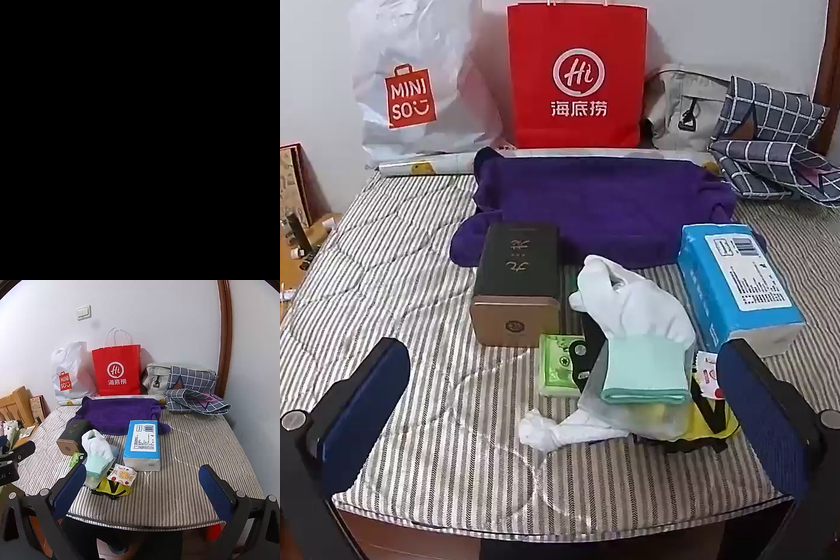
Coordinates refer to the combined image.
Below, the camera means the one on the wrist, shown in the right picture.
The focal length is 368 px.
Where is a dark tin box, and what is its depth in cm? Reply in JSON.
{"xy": [516, 287], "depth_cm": 32.5}
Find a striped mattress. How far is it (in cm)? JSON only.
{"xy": [380, 276], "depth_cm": 42.0}
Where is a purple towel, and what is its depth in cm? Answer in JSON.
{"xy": [601, 204], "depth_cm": 53.4}
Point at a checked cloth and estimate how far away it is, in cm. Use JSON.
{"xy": [785, 145], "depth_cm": 45.0}
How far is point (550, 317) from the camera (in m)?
0.319
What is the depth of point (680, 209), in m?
0.524
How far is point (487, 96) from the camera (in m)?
0.602
